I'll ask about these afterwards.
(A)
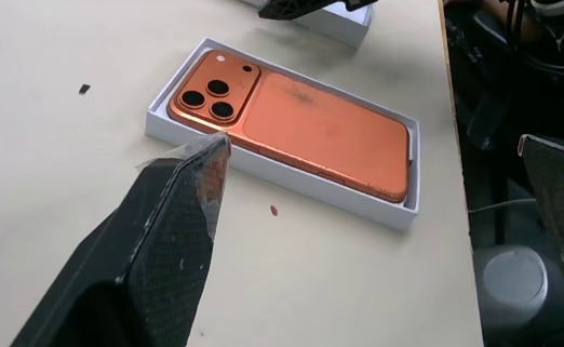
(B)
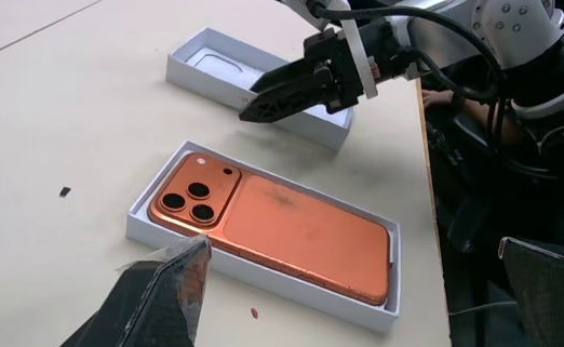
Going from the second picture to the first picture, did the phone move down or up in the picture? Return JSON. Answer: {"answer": "up"}
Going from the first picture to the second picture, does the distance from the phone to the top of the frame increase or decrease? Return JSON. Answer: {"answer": "increase"}
